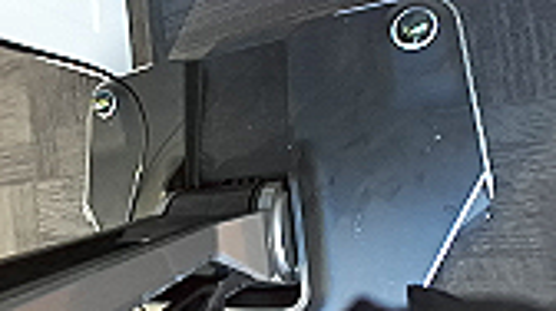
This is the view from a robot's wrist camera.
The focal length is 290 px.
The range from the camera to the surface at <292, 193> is 0.38 meters.
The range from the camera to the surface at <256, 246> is 0.31 meters.
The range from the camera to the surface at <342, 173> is 0.40 meters.
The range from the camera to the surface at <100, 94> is 0.56 meters.
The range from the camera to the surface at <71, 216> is 0.94 meters.
